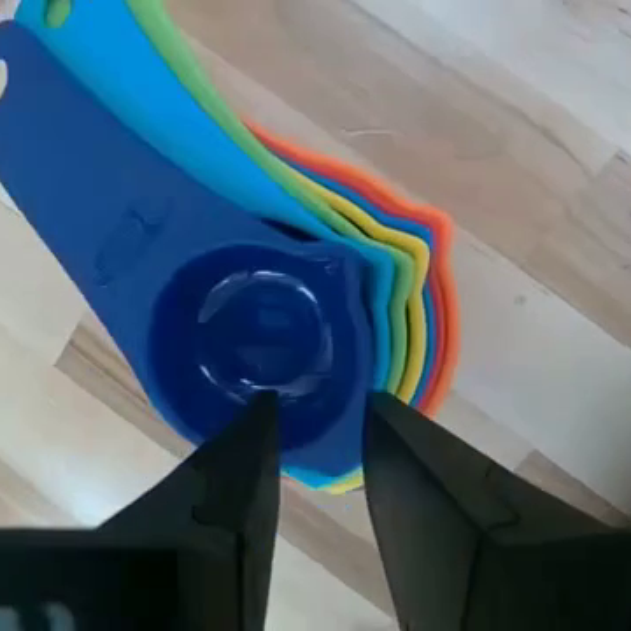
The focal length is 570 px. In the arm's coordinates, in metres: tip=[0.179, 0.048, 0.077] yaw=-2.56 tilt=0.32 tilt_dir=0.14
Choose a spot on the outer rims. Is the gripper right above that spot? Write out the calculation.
Outer rims: at (411, 316)
Where the gripper would land: (335, 398)
Gap right in the picture ≈ 0.014 m
Gap up in the picture ≈ 0.018 m
Picture right, in the arm's axes = (cos(yaw), sin(yaw)) = (cos(-2.56), sin(-2.56)) = (-0.836, -0.549)
Picture up, in the arm's axes = (-sin(yaw), cos(yaw)) = (0.549, -0.836)
Move = gap right · picture right + gap up · picture up = 0.014 · (-0.836, -0.549) + 0.018 · (0.549, -0.836) = (-0.002, -0.023) m
Goal = tip + move = (0.179, 0.048) + (-0.002, -0.023) = (0.177, 0.025) m
Length of the move = √((-0.002)² + (-0.023)²) = 0.023 m
Lined up (within 0.02 m)? 0.023 ≥ 0.02, so no
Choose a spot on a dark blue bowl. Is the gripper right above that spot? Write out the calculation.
Dark blue bowl: at (249, 342)
Where the gripper would land: (335, 398)
Gap right in the picture ≈ -0.020 m
Gap up in the picture ≈ 0.010 m
Picture right, in the arm's axes = (cos(yaw), sin(yaw)) = (cos(-2.56), sin(-2.56)) = (-0.836, -0.549)
Picture up, in the arm's axes = (-sin(yaw), cos(yaw)) = (0.549, -0.836)
Move = gap right · picture right + gap up · picture up = -0.020 · (-0.836, -0.549) + 0.010 · (0.549, -0.836) = (0.022, 0.003) m
Goal = tip + move = (0.179, 0.048) + (0.022, 0.003) = (0.201, 0.051) m
Length of the move = √(0.022² + 0.003²) = 0.022 m
Lined up (within 0.02 m)? 0.022 ≥ 0.02, so no
